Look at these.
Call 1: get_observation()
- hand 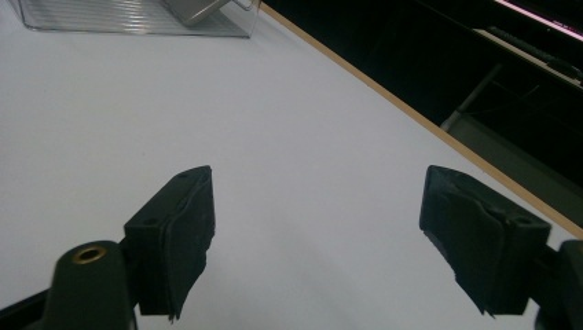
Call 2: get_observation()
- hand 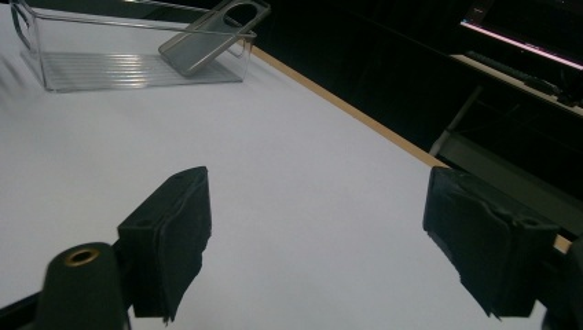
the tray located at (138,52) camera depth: 15 inches
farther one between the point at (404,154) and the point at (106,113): The point at (404,154)
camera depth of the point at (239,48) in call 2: 17 inches
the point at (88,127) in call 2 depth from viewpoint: 11 inches
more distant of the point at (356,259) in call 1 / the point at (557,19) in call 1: The point at (557,19) in call 1
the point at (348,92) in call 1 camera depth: 16 inches
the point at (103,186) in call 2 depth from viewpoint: 9 inches
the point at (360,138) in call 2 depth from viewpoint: 17 inches
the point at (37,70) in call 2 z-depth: 12 inches
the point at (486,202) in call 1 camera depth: 3 inches
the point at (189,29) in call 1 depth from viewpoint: 14 inches
